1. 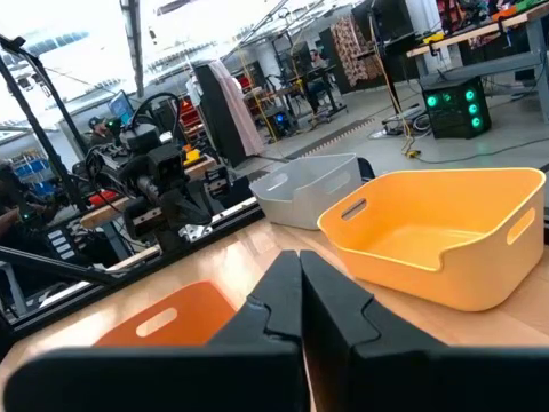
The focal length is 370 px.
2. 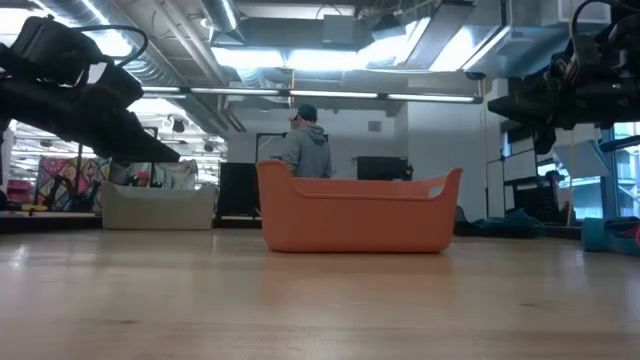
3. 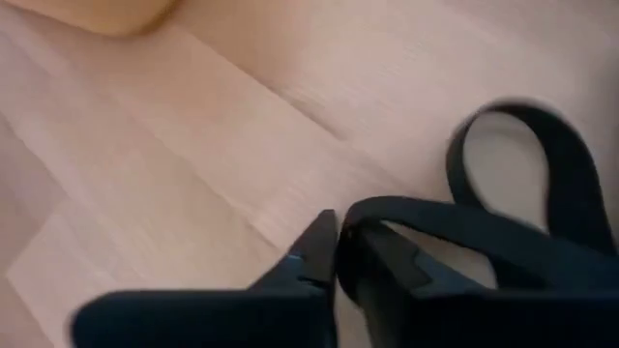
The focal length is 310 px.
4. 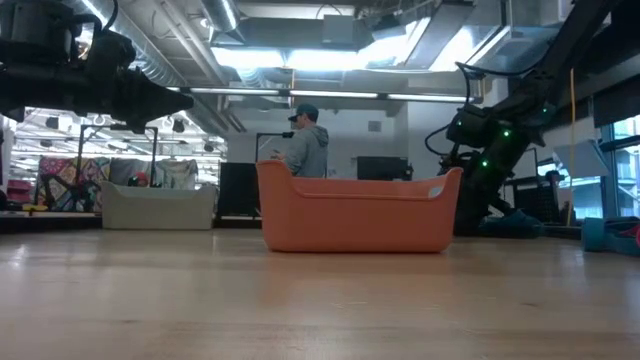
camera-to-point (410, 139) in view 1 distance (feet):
12.5
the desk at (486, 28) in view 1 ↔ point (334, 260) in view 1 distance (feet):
9.4
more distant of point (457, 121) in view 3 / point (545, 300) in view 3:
point (457, 121) in view 3
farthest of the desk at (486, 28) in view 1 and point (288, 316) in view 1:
desk at (486, 28) in view 1
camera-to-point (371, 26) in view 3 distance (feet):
0.4
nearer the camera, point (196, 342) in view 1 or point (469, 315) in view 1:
point (469, 315) in view 1
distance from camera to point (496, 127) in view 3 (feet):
0.4
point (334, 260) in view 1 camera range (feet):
1.6
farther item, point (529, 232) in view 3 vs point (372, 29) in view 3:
point (372, 29) in view 3
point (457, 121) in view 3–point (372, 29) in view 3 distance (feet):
0.2
